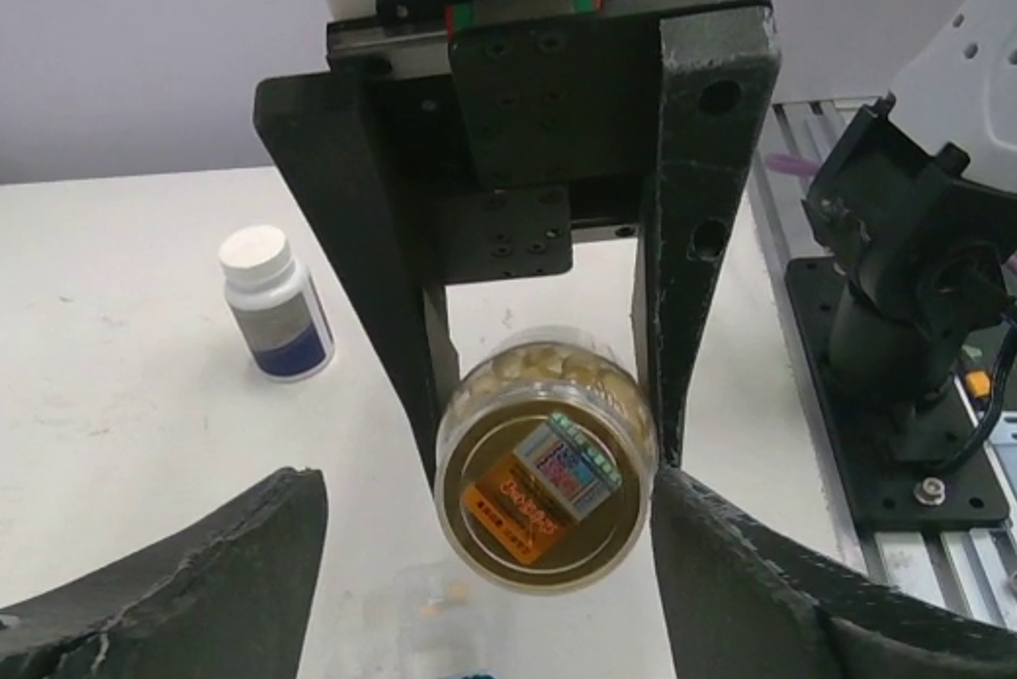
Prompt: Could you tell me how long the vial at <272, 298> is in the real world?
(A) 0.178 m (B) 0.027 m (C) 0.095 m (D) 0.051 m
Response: C

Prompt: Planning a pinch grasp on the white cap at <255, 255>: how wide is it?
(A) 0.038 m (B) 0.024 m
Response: A

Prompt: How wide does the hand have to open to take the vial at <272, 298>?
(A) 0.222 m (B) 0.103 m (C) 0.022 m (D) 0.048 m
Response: D

